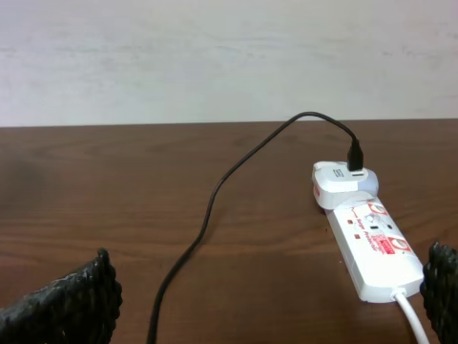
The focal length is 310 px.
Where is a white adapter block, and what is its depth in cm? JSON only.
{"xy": [383, 262], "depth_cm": 27.5}
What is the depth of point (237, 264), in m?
0.308
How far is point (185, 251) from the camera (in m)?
0.318
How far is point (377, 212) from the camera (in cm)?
33.4
